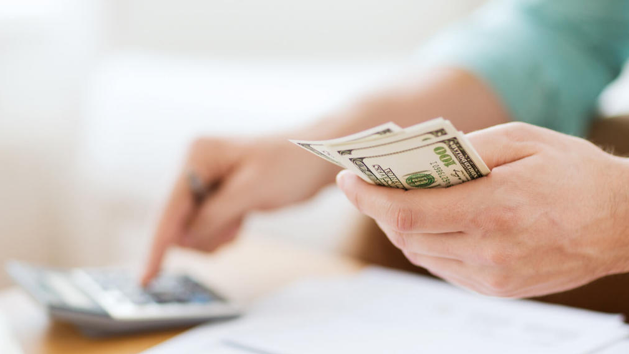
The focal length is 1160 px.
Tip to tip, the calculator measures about 160 millimetres.
